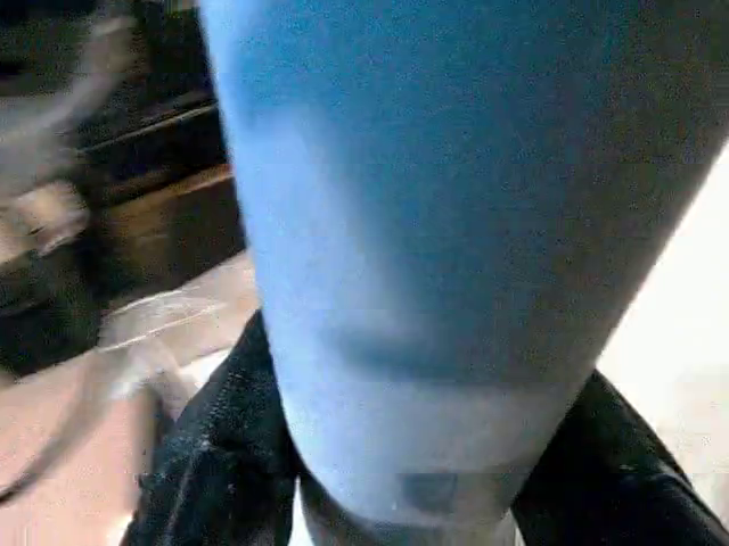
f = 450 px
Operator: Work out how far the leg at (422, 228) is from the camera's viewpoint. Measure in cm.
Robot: About 3.9cm.
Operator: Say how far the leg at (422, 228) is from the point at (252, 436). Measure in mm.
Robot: About 45mm.
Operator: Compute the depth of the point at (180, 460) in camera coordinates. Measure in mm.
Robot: About 62mm.
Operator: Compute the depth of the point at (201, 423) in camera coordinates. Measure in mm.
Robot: About 66mm.
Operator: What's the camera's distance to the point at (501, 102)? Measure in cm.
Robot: About 3.2cm.
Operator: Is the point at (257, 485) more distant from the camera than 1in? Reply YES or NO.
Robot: YES.
